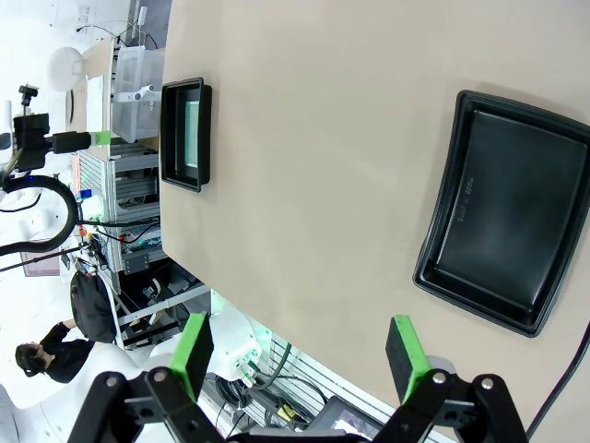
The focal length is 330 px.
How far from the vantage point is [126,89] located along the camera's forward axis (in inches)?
58.48

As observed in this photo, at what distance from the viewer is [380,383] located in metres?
0.398

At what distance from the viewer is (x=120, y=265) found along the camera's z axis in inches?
63.81

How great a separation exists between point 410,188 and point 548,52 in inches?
7.89

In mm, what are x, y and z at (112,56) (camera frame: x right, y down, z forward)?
(-790, -751, 1138)

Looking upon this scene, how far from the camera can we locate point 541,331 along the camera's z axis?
0.821 ft

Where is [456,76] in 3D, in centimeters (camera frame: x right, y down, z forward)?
(15.4, -14.6, 26.3)

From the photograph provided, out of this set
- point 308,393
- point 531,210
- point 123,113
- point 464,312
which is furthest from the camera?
point 123,113

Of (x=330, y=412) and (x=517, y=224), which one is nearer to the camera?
(x=517, y=224)

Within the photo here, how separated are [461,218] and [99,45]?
67.17 inches

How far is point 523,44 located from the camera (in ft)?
0.689

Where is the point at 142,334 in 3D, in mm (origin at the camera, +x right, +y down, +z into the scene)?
(-1330, 917, 2586)

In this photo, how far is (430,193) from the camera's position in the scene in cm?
31.1

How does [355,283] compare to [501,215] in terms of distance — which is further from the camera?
[355,283]

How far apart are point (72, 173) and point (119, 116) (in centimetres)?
74.7

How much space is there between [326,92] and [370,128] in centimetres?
7.3

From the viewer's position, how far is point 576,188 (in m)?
0.209

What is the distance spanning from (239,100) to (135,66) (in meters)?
1.385

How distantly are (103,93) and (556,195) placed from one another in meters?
1.609

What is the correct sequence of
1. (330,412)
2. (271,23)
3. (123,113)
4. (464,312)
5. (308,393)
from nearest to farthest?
(464,312) < (271,23) < (330,412) < (308,393) < (123,113)

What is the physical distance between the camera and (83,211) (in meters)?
1.412

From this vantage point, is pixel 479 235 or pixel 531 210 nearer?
pixel 531 210

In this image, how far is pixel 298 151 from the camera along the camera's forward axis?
0.411 meters
